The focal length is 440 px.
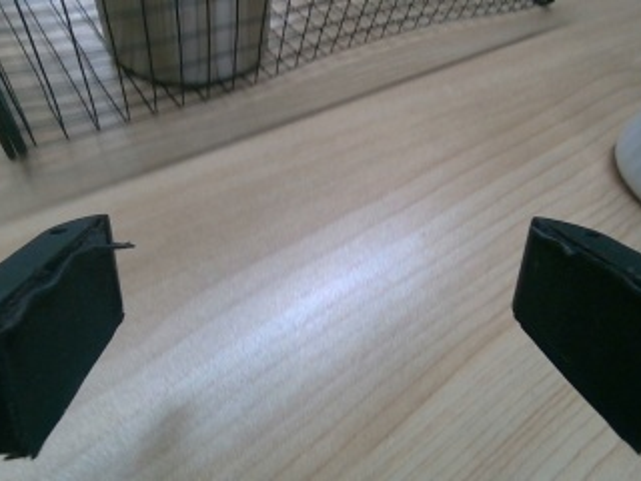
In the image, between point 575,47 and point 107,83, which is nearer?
point 107,83

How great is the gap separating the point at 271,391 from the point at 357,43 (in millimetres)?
211

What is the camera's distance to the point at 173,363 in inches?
5.56

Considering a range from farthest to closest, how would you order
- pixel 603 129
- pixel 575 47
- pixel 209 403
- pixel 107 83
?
pixel 575 47 → pixel 603 129 → pixel 107 83 → pixel 209 403

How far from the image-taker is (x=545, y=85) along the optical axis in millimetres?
273

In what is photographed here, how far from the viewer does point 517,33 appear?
0.303 m

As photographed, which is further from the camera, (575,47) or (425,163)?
(575,47)

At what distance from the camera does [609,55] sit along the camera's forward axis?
308 millimetres

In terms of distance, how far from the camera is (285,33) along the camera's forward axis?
0.255 metres

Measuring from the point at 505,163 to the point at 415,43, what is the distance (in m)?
0.102

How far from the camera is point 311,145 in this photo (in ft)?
0.683

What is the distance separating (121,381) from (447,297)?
0.403 feet

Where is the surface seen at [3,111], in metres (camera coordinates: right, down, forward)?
(-0.121, -0.049, 0.157)

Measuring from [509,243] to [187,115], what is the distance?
15.9 cm

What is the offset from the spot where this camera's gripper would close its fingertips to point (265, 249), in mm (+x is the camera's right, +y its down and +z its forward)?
(-24, 2, 60)

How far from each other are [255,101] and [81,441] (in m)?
0.166

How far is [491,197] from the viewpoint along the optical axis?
210mm

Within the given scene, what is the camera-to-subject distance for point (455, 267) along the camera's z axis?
0.604 feet

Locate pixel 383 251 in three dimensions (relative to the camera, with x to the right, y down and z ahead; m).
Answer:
(0.026, 0.005, 0.182)

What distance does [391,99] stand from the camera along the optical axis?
0.239m

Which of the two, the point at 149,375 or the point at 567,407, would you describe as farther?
the point at 567,407

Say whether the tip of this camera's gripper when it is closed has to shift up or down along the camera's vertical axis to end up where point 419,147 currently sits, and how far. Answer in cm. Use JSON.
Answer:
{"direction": "up", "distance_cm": 4.9}

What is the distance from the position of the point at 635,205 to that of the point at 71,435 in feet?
0.864

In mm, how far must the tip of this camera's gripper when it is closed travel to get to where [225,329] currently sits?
60

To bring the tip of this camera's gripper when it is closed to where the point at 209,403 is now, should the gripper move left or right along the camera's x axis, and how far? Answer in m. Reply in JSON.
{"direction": "left", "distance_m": 0.038}

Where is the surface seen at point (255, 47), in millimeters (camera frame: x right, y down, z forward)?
(-34, -99, 220)

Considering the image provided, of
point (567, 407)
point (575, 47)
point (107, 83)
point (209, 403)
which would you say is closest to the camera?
point (209, 403)
